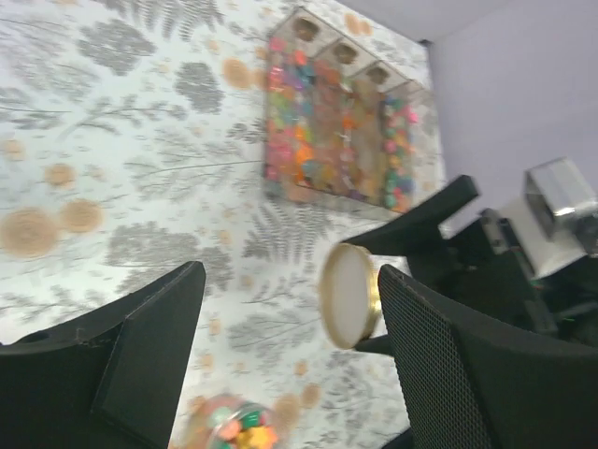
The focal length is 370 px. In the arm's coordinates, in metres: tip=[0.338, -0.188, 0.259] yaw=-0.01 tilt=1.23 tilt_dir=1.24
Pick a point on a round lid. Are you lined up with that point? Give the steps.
Round lid: at (349, 296)
Where the gripper would land if lowered vertically: (108, 293)
Offset right in the image ≈ 0.133 m
Offset up in the image ≈ -0.003 m
Image right, in the arm's axes = (cos(yaw), sin(yaw)) = (cos(-0.01), sin(-0.01)) = (1.000, -0.010)
Image up, in the arm's axes = (-sin(yaw), cos(yaw)) = (0.010, 1.000)
Move = offset right · image right + offset up · image up = 0.133 · (1.000, -0.010) + (-0.003) · (0.010, 1.000) = (0.133, -0.004) m
Target = tip + move = (0.338, -0.188) + (0.133, -0.004) = (0.471, -0.192) m
Distance to move = √(0.133² + (-0.004)²) = 0.133 m
Lined up (within 0.02 m)? 0.133 ≥ 0.02, so no
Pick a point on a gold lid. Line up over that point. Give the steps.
Gold lid: at (341, 248)
Where the gripper would land if lowered vertically: (108, 293)
Offset right in the image ≈ 0.134 m
Offset up in the image ≈ 0.037 m
Image right, in the arm's axes = (cos(yaw), sin(yaw)) = (cos(-0.01), sin(-0.01)) = (1.000, -0.010)
Image up, in the arm's axes = (-sin(yaw), cos(yaw)) = (0.010, 1.000)
Move = offset right · image right + offset up · image up = 0.134 · (1.000, -0.010) + 0.037 · (0.010, 1.000) = (0.134, 0.036) m
Target = tip + move = (0.338, -0.188) + (0.134, 0.036) = (0.472, -0.152) m
Distance to move = √(0.134² + 0.036²) = 0.139 m
Lined up to begin with (within 0.02 m)? 0.139 ≥ 0.02, so no
